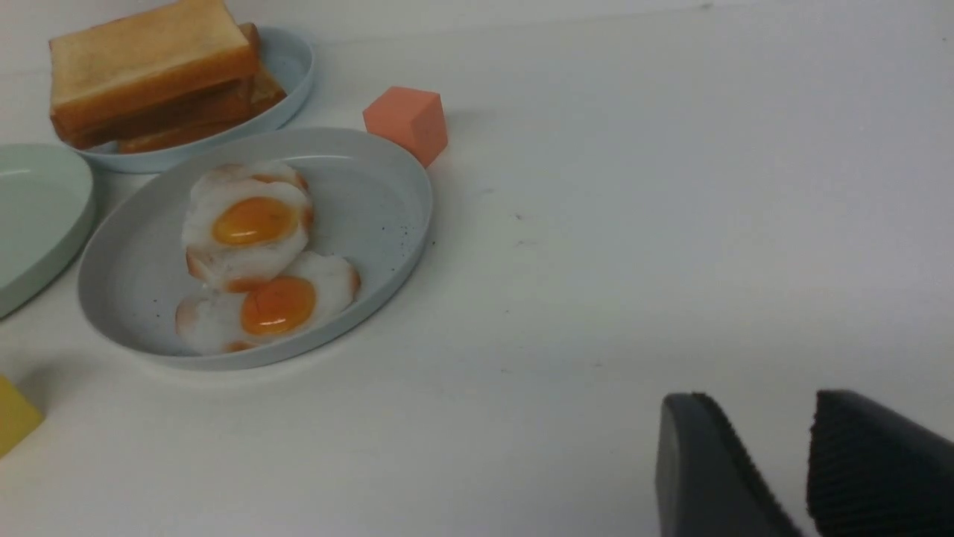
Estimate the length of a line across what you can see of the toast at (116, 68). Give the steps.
Actual size ≈ 12.4 cm
Opposite edges: (51, 91), (238, 28)
Size in pixels = √((238 − 51)² + (91 − 28)²) = 197 px
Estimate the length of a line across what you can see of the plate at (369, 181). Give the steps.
Actual size ≈ 18.6 cm
Opposite edges: (85, 317), (429, 184)
Size in pixels = √((429 − 85)² + (317 − 184)²) = 369 px
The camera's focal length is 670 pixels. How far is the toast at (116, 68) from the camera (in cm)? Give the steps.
Distance from the camera = focal length × actual size / size in pixels = 670 × 12.4 / 197 = 42.2 cm
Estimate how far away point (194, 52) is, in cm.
44.5
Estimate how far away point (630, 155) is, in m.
0.401
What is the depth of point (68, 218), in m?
0.427
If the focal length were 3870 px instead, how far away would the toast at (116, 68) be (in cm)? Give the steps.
Distance from the camera = focal length × actual size / size in pixels = 3870 × 12.4 / 197 = 243.6 cm
